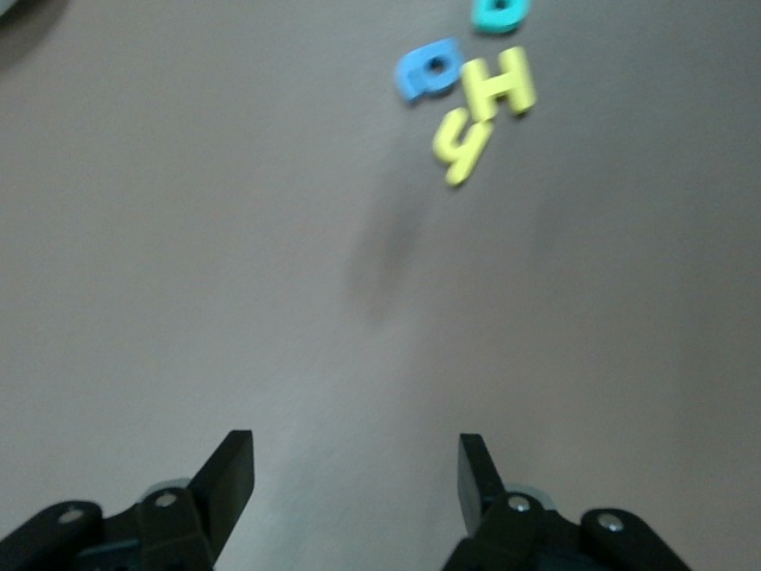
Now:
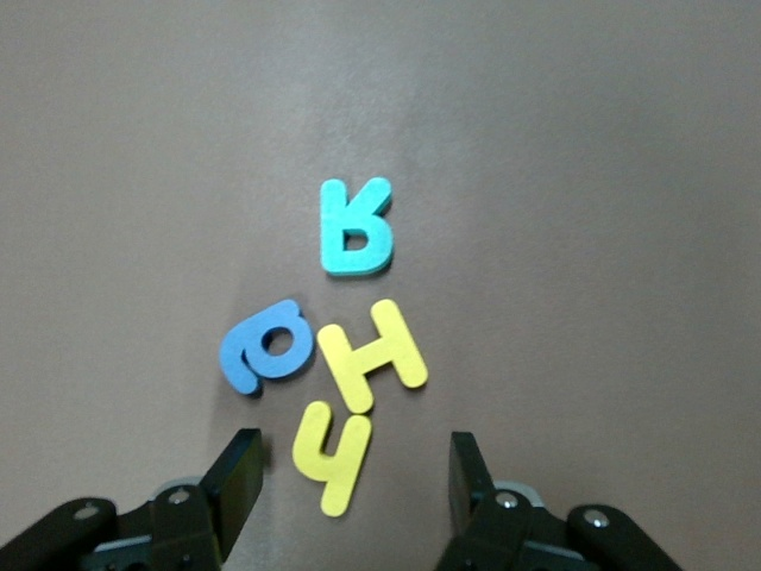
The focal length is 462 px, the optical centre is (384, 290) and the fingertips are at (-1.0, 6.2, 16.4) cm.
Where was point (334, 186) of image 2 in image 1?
out of view
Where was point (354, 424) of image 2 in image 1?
[477, 127]
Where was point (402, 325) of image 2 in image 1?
[522, 65]
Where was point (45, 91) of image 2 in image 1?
out of view
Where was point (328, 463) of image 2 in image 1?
[456, 150]
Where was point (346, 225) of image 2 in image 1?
out of view
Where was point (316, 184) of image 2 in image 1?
out of view
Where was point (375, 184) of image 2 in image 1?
out of view
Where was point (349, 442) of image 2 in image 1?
[472, 138]
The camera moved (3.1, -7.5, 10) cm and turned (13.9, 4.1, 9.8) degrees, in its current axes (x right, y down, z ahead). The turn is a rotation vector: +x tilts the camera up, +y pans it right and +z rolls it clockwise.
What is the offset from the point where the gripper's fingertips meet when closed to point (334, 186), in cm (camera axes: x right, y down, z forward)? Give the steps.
In image 1: out of view, so can't triangulate
Depth ≈ 16.5 cm
Right of the camera = (x - centre x) * depth / focal length = (334 - 384) * 16.5 / 462 = -1.8 cm
Down from the camera = (y - centre y) * depth / focal length = (186 - 290) * 16.5 / 462 = -3.7 cm
From the fingertips = (right, down, depth) - fingertips = (-1.8, -3.7, 16.5) - (-1.0, 6.2, 16.4) = (-0.8, -9.9, 0.1) cm
Between the fingers? no
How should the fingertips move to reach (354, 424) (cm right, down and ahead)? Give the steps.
In image 1: (477, 127)
Lens distortion: small
Corrected for the turn = (477, 127) rotated by (-13.9, -4.1, -9.8) degrees = (421, 236)
Disparity in y = 236 - 424 = -188 px
Pixels from centre = 236 - 290 = -54 px
Depth = (focal length * move down - pixels from centre * move ahead) / disparity = (462 * (-7.5) - (-54) * 10) / (-188) = (-3465 - (-540)) / (-188) = -2925 / (-188) = 15.6 cm
Right of the camera = (x - centre x) * depth / focal length = (354 - 384) * 15.6 / 462 = -1.0 cm
Down from the camera = (y - centre y) * depth / focal length = (424 - 290) * 15.6 / 462 = 4.5 cm
From the fingertips = (right, down, depth) - fingertips = (-1.0, 4.5, 15.6) - (-1.0, 6.2, 16.4) = (0.0, -1.7, -0.8) cm
Between the fingers? no
